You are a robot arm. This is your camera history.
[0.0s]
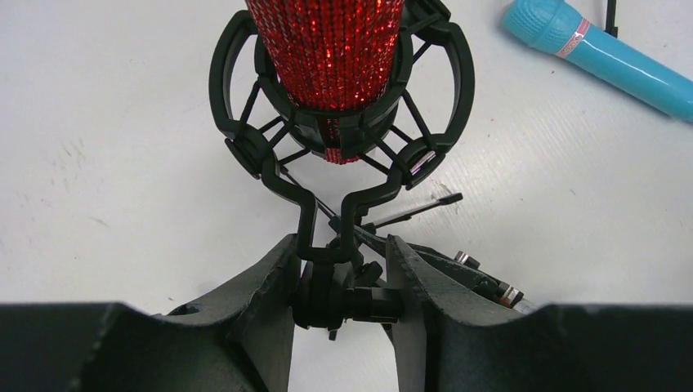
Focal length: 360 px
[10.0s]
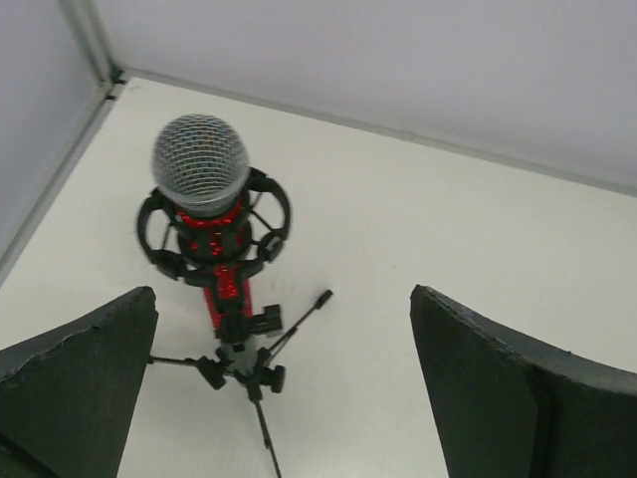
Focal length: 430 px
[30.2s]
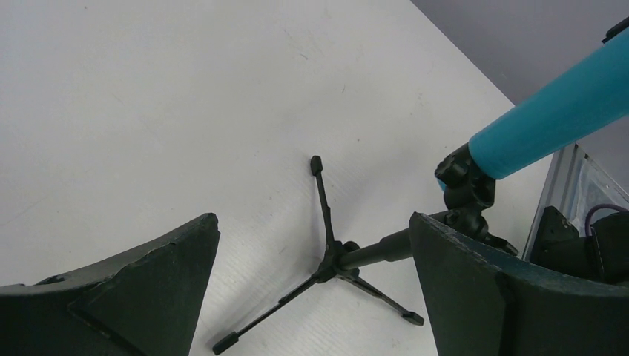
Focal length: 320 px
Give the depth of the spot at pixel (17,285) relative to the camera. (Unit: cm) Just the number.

6.5

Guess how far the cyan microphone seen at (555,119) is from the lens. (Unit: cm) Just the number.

15.5

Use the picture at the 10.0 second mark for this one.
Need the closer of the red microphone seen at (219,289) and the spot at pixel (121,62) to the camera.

red microphone seen at (219,289)

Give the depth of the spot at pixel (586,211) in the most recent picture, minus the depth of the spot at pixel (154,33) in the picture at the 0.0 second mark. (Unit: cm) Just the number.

17.1

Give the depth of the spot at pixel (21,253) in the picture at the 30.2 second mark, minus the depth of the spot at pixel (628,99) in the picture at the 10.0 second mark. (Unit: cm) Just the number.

-21.5

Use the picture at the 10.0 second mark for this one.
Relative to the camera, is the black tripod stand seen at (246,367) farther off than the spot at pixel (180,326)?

Nope.

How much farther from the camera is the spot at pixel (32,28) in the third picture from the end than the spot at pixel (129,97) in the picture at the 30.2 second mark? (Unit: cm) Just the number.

9.2

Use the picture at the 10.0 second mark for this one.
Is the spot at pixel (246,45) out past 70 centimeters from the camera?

Nope.

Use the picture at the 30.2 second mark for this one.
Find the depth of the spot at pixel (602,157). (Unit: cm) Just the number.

63.0

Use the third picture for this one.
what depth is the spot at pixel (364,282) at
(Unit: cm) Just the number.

32.8

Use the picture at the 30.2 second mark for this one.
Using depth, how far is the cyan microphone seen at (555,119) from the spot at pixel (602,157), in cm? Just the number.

65.3

